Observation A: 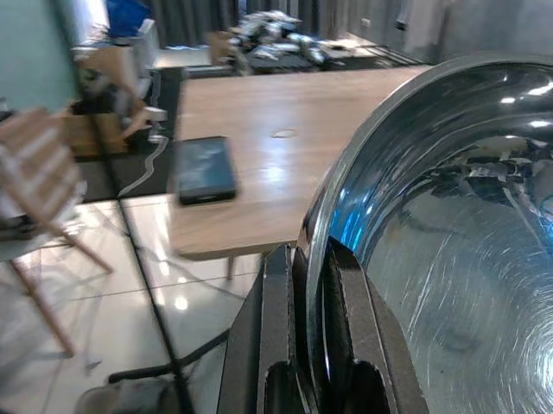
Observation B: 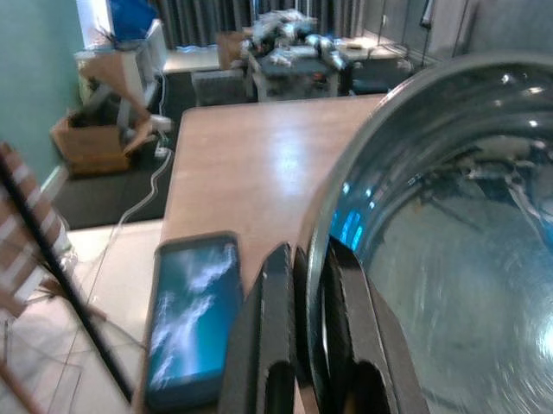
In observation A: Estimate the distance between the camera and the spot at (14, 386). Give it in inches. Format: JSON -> {"value_in": 36}
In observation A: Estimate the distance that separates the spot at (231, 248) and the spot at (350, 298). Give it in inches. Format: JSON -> {"value_in": 10}
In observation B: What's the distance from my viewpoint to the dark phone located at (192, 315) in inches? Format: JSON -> {"value_in": 10}
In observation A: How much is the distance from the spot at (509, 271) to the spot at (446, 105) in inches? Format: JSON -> {"value_in": 3}
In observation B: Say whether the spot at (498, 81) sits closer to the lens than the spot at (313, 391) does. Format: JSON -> {"value": false}
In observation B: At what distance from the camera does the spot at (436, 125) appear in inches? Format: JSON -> {"value_in": 5}
